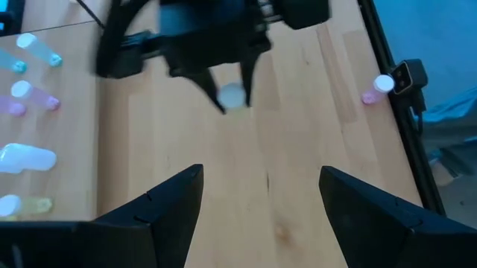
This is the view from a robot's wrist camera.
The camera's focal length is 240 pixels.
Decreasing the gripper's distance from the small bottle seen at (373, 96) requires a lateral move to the right.
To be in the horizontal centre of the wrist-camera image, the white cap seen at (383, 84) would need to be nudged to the left.
